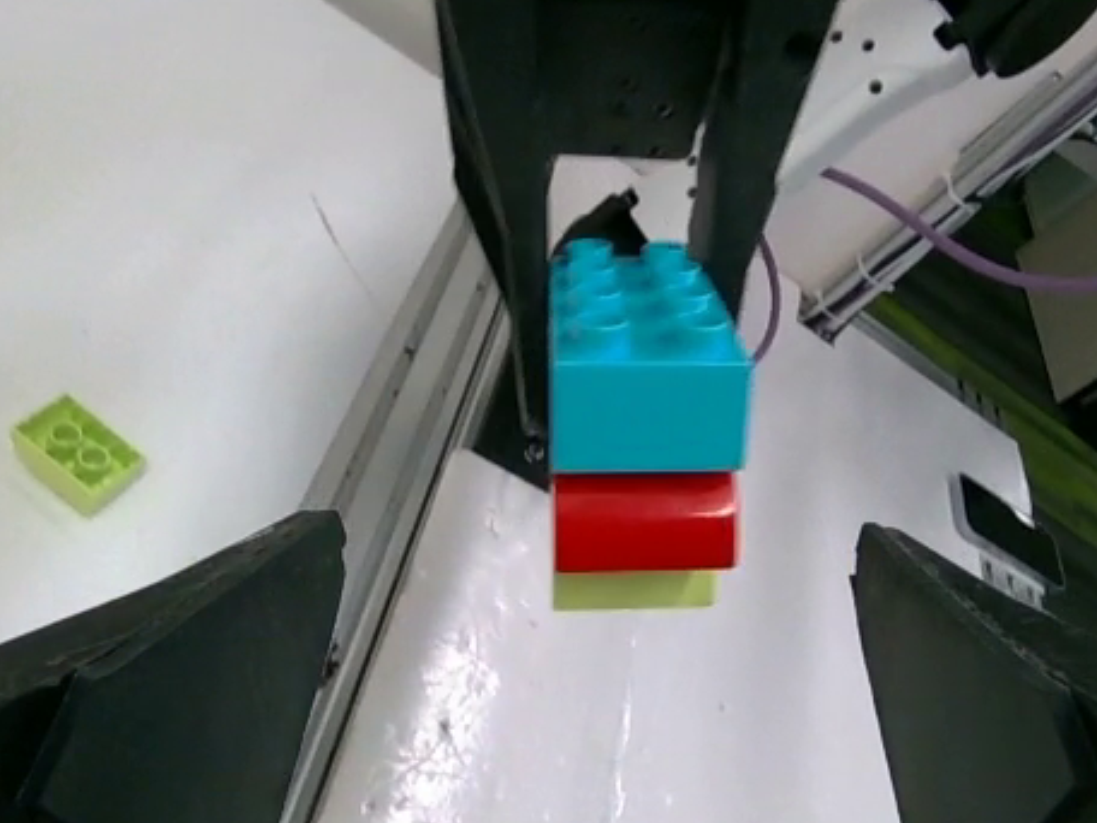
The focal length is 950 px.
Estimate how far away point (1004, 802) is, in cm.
8.9
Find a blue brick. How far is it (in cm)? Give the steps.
Pixel: (648, 359)
Opposite edges: (552, 357), (746, 357)
Apparent span = 746 - 552 = 194 px
Real span ≈ 3.1 cm
Depth = focal length × real span / apparent span = 950 × 3.1 / 194 = 15.2 cm
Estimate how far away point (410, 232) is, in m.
0.668
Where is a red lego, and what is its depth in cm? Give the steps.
Pixel: (617, 520)
Opposite edges: (557, 524), (737, 521)
Apparent span = √((737 - 557)² + (524 - 521)²) = 180 px
Real span ≈ 3.0 cm
Depth = focal length × real span / apparent span = 950 × 3.0 / 180 = 15.8 cm
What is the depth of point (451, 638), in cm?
50.8
